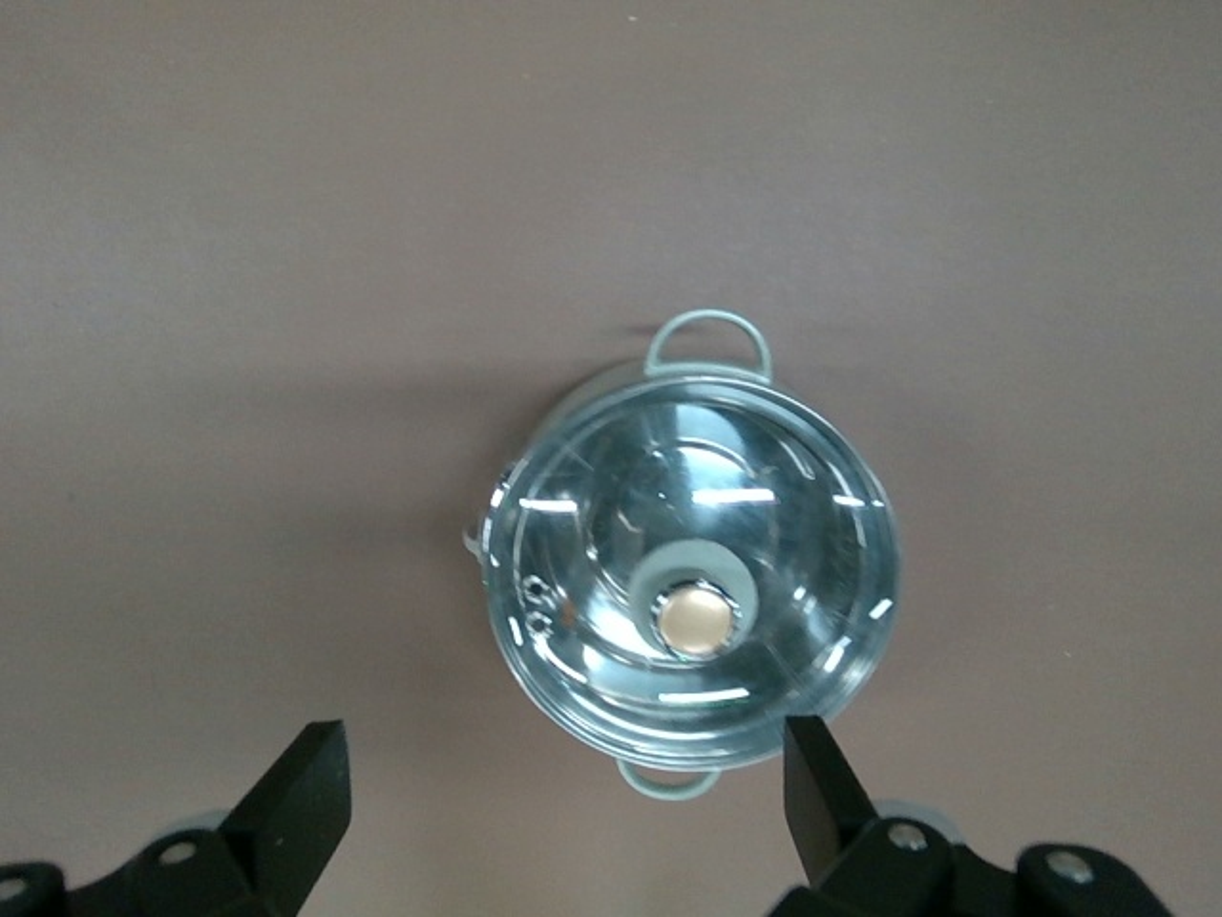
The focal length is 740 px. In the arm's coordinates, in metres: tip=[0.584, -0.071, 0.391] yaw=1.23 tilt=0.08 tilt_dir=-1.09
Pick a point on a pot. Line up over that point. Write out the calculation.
Pot: at (694, 572)
Where the gripper would land: (623, 458)
Error right in the image ~ 0.041 m
Error up in the image ~ -0.038 m
Image right, in the arm's axes = (cos(yaw), sin(yaw)) = (cos(1.23), sin(1.23)) = (0.334, 0.942)
Image up, in the arm's axes = (-sin(yaw), cos(yaw)) = (-0.942, 0.334)
Move = error right * image right + error up * image up = 0.041 * (0.334, 0.942) + (-0.038) * (-0.942, 0.334) = (0.049, 0.026) m
Goal = tip + move = (0.584, -0.071) + (0.049, 0.026) = (0.633, -0.045) m
Length of the move = sqrt(0.049**2 + 0.026**2) = 0.055 m
Lined up before the move (within 0.02 m)? 0.055 >= 0.02, so no
